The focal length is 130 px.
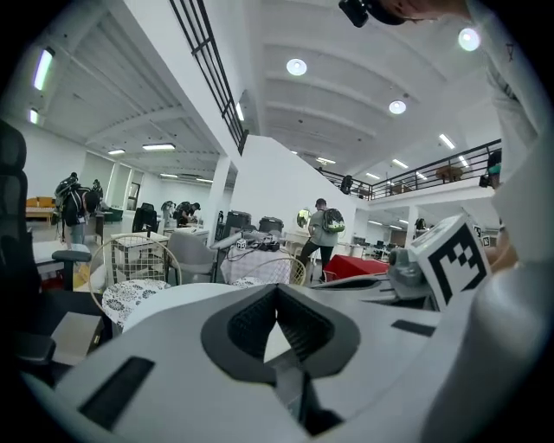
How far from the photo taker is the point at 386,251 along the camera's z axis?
6987 mm

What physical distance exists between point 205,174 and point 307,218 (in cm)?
459.9

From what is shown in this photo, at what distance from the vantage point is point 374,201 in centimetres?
515.6

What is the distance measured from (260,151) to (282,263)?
3.76 m

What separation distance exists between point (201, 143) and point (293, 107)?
4.43 m

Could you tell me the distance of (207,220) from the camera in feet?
9.63

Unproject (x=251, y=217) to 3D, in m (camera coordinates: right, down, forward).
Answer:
(-0.745, -0.109, 3.827)

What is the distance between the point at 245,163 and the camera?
3.88 meters

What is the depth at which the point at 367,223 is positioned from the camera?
7.24 metres

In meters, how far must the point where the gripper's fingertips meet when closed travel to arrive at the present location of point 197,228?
3.09

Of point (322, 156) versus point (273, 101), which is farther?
point (322, 156)

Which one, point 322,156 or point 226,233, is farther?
point 322,156

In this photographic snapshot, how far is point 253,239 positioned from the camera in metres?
1.40

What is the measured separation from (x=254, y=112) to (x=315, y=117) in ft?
9.30

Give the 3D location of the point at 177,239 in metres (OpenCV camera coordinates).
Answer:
(-0.784, 0.143, 0.890)

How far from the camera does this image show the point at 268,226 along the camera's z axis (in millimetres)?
3086

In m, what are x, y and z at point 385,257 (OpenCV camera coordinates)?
(7.223, 2.402, 7.012)

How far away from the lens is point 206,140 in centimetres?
273.0

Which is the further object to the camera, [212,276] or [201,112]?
[201,112]

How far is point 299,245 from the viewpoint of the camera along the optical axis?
3678mm

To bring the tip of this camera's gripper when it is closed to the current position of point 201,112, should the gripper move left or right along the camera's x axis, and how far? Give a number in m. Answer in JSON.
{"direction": "left", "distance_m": 1.173}

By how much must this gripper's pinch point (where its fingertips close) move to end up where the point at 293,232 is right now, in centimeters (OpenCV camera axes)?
(48.6, 26.3, 357.3)

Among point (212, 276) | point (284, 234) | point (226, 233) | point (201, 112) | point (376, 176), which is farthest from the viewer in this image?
point (376, 176)

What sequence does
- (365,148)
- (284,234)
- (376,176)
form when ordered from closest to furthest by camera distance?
(284,234), (365,148), (376,176)

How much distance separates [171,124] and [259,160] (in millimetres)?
2566

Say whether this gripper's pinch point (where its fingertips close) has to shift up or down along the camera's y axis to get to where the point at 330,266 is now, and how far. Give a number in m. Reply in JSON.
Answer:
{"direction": "down", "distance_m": 0.483}

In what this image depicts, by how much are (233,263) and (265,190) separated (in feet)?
9.63
